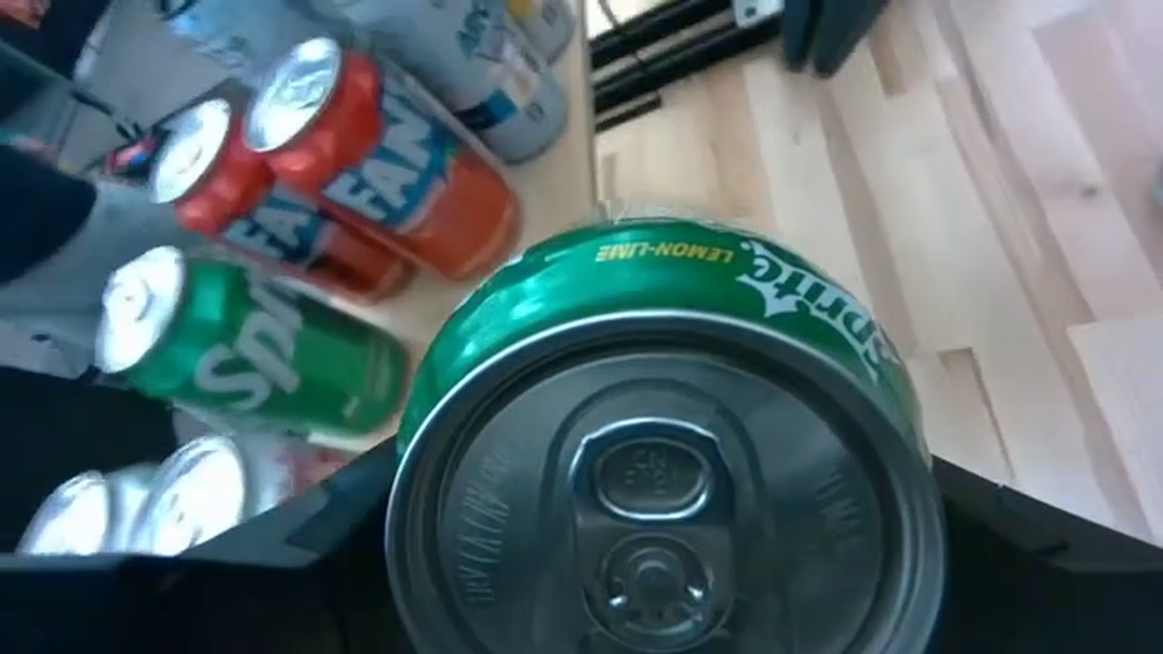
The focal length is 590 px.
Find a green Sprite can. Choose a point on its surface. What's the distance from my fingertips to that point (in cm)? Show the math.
Where the fingertips would meet: pixel (641, 435), depth ≈ 11.0 cm
Green Sprite can: pixel (664, 493), depth ≈ 6.7 cm
Ahead = object depth - fingertip depth = 6.7 - 11.0 = -4.3 cm
Right of the fingertips ≈ -0.1 cm
Down from the fingertips ≈ -0.1 cm
Distance = √(ahead² + right² + down²) = √((-4.3)² + (-0.1)² + (-0.1)²) = 4.3 cm
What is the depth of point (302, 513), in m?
0.065
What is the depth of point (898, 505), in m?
0.064
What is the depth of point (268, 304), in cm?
25.3
